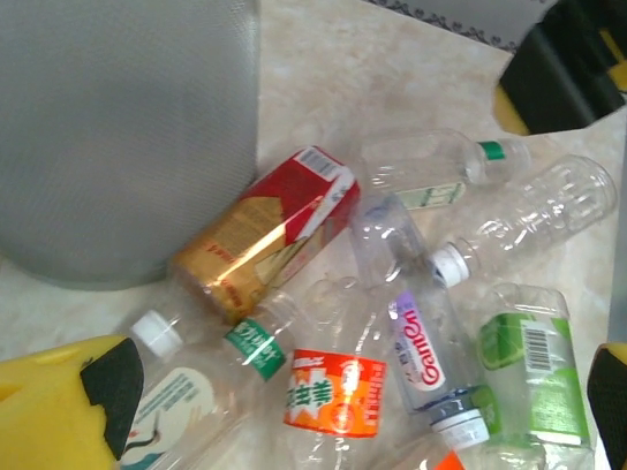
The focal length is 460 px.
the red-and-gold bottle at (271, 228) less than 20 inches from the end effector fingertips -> Yes
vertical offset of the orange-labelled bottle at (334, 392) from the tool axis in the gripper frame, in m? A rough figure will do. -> Down 0.13 meters
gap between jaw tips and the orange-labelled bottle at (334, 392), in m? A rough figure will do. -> Roughly 0.17 meters
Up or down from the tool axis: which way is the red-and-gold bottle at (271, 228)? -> Down
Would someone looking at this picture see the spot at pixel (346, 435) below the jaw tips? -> Yes
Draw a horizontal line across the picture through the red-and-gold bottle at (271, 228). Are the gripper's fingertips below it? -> Yes
